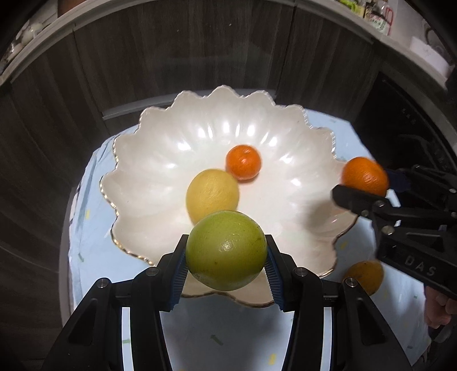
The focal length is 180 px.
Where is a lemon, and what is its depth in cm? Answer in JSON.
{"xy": [213, 191], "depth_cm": 16.0}
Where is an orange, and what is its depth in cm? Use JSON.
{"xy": [364, 174], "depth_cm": 10.2}
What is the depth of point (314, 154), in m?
0.22
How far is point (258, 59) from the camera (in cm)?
38.9
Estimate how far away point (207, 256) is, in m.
0.08
